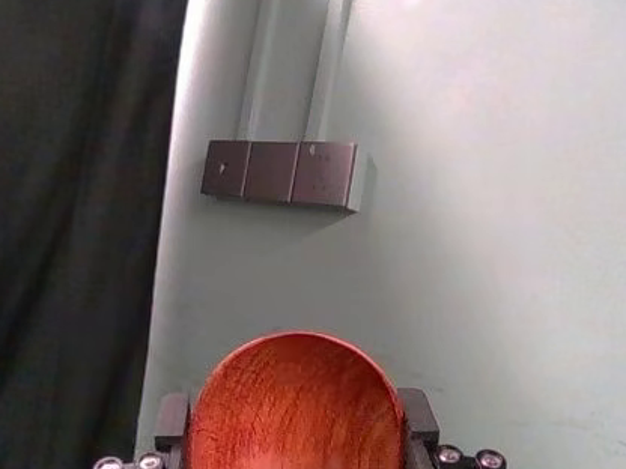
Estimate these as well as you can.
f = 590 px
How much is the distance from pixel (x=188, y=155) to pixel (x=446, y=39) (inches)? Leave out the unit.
16.9
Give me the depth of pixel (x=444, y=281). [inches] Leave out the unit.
28.8
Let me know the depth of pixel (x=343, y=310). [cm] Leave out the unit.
79.9
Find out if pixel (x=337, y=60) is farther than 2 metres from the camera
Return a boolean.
False
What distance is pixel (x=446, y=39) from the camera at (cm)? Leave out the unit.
76.4
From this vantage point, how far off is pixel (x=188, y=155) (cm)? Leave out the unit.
94.4
